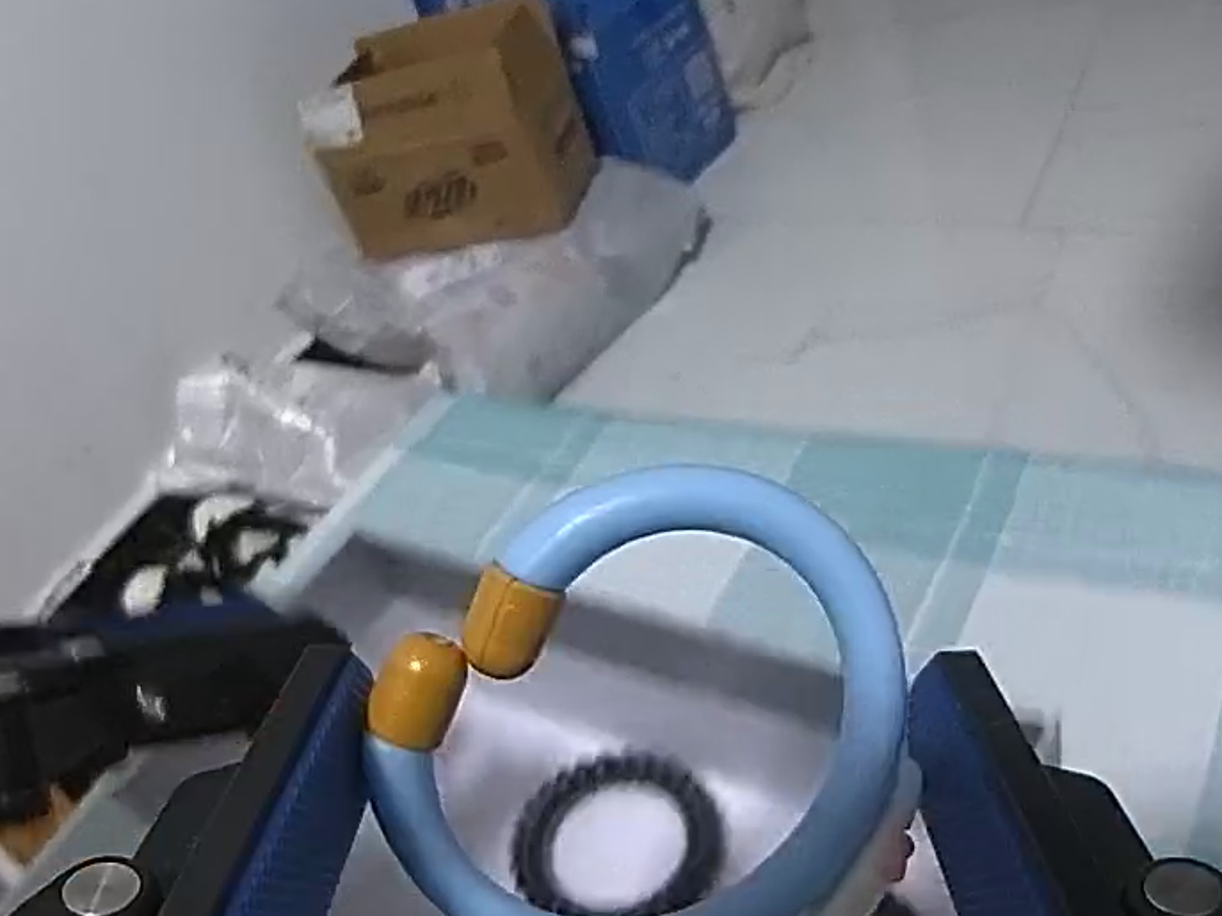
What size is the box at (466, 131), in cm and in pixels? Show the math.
Real size: about 28.9 cm
Edge pixels: (326, 178), (572, 96)
Size in the image = sqrt((572 - 326)^2 + (178 - 96)^2) = 259 px
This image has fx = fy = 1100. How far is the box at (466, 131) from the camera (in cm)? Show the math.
Depth = focal length * real size / size in the image = 1100 * 28.9 / 259 = 122.7 cm
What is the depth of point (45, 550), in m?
1.013
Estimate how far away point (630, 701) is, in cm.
24.9
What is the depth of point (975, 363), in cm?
100.9
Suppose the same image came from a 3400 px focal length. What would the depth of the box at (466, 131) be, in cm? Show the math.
Depth = focal length * real size / size in the image = 3400 * 28.9 / 259 = 379.4 cm
